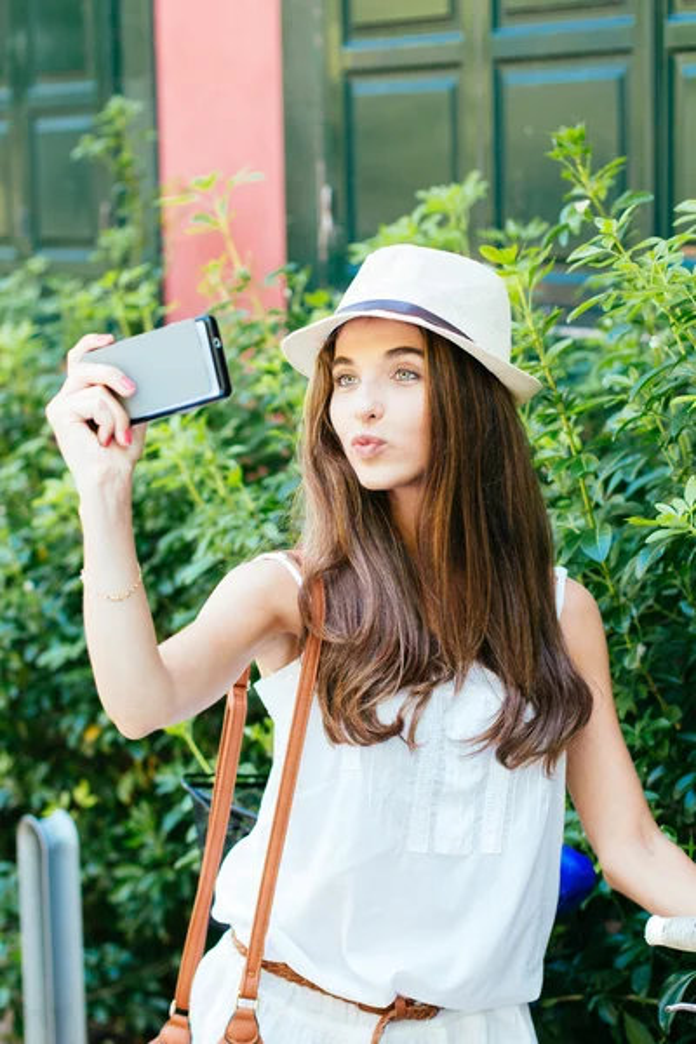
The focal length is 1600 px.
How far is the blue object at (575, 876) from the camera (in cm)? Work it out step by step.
Edges: (565, 844), (559, 915)
Physical size ≈ 11.0 cm
Size in the image = √((565 - 559)² + (915 - 844)²) = 71 px
Distance = focal length · physical size / size in the image = 1600 · 11.0 / 71 = 247.9 cm
